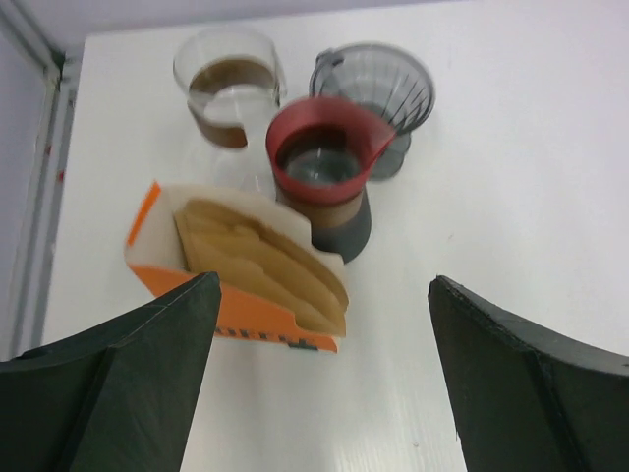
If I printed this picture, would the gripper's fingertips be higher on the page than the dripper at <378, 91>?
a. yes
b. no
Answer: b
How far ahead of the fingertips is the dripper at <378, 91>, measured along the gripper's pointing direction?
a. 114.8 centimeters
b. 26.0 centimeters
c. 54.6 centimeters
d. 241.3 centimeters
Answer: b
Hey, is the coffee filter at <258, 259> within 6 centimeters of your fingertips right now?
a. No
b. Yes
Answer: a
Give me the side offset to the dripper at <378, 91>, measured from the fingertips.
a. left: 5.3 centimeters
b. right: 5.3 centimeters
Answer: b
